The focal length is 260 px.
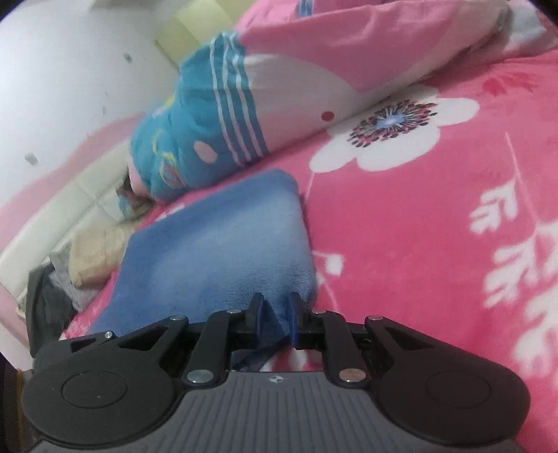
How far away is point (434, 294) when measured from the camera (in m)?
0.11

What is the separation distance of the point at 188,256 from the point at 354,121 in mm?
325

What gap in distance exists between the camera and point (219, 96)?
0.39 m

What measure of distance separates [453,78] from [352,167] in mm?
256

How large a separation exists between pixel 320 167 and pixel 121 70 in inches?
81.12

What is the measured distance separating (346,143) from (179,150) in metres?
0.42

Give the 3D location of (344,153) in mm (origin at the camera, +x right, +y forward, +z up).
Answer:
(85, 318, 113)

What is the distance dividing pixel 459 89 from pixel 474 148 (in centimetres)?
18.8

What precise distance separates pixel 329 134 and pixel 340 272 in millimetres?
304

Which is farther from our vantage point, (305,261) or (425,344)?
(305,261)

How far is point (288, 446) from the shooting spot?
3.8cm

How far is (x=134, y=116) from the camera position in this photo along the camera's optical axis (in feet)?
4.61

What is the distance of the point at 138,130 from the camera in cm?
89.5

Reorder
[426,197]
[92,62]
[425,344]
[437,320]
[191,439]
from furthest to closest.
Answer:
[92,62] → [426,197] → [437,320] → [425,344] → [191,439]

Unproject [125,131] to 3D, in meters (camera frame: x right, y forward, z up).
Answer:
(-0.962, 1.327, 0.684)

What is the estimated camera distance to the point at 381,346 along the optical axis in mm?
73

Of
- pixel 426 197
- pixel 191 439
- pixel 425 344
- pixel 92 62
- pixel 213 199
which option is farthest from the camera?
pixel 92 62

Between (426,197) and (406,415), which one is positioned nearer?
(406,415)

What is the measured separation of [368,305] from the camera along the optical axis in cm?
13.4

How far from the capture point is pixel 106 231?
0.75 m

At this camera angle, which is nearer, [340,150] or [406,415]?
[406,415]

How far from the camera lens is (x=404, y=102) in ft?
1.04

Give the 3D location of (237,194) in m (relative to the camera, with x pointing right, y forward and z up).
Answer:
(-0.042, 0.265, 0.047)
